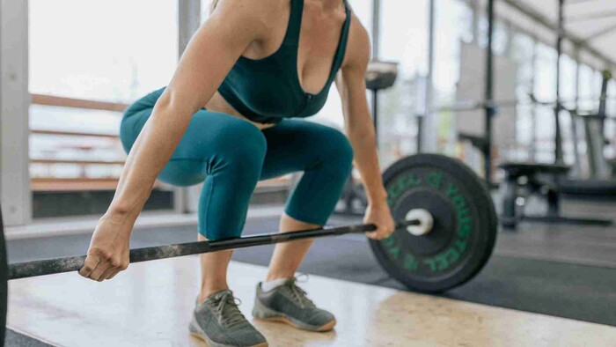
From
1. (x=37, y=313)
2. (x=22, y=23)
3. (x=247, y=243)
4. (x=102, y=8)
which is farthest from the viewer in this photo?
(x=22, y=23)

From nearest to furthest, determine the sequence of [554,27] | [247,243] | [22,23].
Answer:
[247,243], [22,23], [554,27]

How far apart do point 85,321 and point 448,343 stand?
0.89m

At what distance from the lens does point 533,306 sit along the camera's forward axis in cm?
160

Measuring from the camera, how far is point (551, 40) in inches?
305

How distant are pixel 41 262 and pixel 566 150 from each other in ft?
24.3

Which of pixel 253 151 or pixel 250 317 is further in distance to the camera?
pixel 250 317

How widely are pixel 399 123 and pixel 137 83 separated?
4.60 m

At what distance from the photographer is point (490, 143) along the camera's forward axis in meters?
4.12

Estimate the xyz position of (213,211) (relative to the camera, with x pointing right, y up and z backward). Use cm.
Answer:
(-20, -8, -112)

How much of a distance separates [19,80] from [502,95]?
363 centimetres

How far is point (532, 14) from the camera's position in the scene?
754 cm

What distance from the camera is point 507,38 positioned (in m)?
7.40

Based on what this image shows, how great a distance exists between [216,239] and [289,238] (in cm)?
18

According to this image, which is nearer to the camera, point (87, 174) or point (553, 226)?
point (87, 174)

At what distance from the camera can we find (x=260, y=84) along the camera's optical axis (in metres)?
1.10

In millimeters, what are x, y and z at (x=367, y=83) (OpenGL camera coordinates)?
(295, 448, -2670)

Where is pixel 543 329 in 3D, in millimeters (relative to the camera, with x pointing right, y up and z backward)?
(585, -388, -1337)

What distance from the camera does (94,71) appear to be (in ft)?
6.19

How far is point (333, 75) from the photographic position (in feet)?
4.04

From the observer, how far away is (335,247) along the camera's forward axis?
2834 millimetres

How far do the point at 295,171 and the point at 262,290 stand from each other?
12.8 inches

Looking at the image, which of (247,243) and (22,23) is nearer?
(247,243)
